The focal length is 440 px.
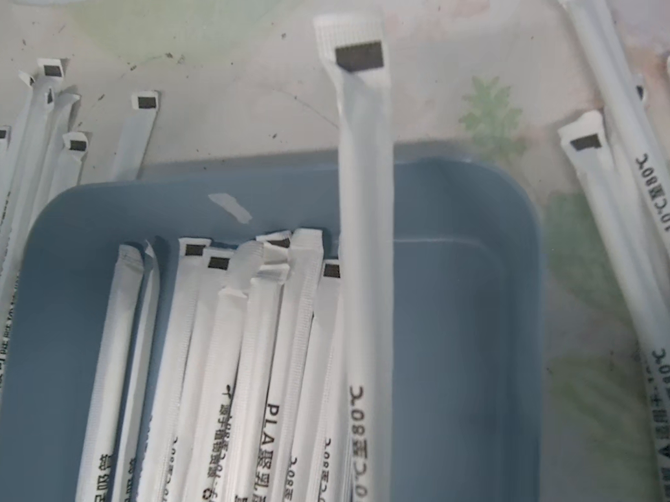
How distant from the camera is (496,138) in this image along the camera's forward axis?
16.9 centimetres

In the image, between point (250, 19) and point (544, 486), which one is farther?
point (250, 19)

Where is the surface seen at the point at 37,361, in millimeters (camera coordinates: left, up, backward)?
(118, -42, -177)

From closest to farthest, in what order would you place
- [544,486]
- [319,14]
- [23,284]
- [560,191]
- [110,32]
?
1. [544,486]
2. [560,191]
3. [23,284]
4. [319,14]
5. [110,32]

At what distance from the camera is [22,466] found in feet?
0.548

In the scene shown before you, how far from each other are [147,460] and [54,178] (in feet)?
0.492

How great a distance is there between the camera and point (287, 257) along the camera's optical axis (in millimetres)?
179

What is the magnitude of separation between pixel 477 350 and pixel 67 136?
23.1cm

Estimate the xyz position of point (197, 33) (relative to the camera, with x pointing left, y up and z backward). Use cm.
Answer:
(6.7, 9.8, -23.7)

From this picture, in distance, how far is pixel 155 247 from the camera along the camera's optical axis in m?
0.199

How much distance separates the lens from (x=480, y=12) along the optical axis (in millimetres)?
186

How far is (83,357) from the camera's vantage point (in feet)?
0.631

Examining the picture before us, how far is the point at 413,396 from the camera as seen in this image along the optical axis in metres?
0.153

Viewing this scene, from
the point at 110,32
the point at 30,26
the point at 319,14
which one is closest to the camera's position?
the point at 319,14

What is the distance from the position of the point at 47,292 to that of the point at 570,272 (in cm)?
20.0

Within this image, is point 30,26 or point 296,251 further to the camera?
point 30,26

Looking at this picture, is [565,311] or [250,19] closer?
[565,311]

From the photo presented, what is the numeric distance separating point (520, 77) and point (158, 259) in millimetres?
164

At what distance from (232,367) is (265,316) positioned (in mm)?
24

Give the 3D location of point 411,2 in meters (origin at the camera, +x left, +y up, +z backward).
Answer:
(-0.033, 0.096, -0.199)

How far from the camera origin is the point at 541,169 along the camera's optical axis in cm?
16.0

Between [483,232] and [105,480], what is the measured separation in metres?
0.181

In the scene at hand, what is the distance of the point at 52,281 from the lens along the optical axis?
0.184 m
